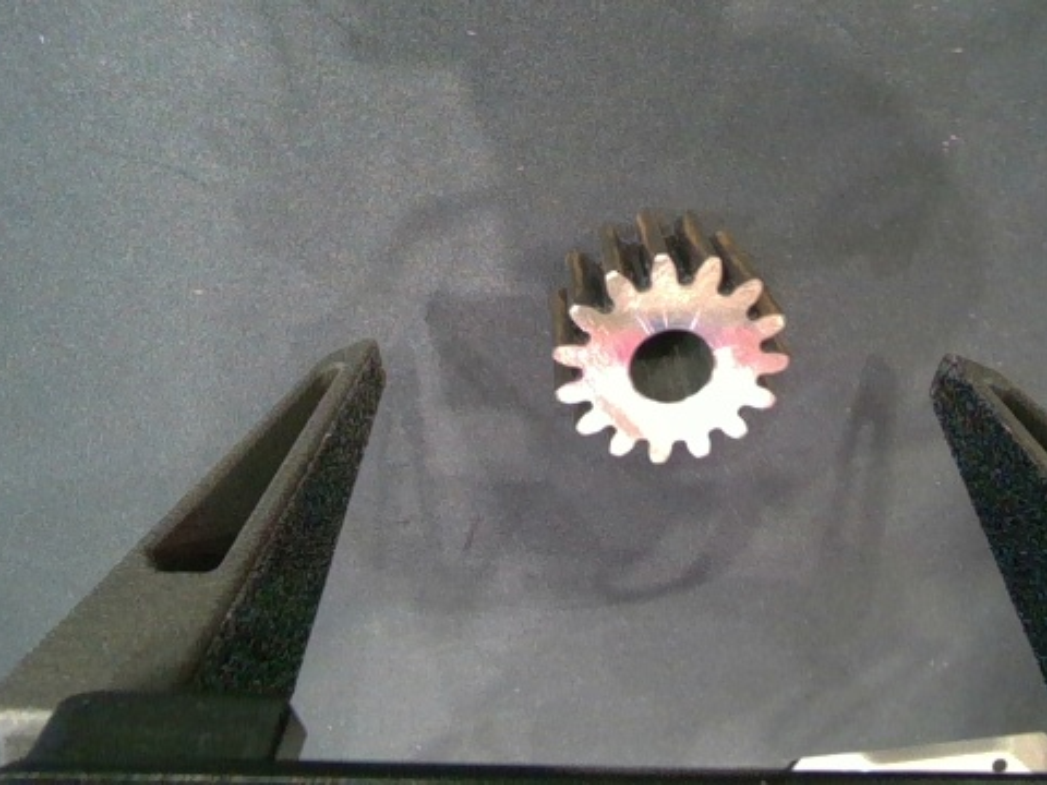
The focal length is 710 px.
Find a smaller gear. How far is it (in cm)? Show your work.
Location: (670, 319)
Edge pixels: (567, 403), (753, 279)
Apparent size = sqrt((753 - 567)^2 + (403 - 279)^2) = 224 px
True size: about 3.8 cm
Distance from the camera = focal length * true size / apparent size = 710 * 3.8 / 224 = 12.0 cm
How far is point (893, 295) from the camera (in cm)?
14.6
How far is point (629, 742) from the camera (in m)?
0.225
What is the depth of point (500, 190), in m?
0.129
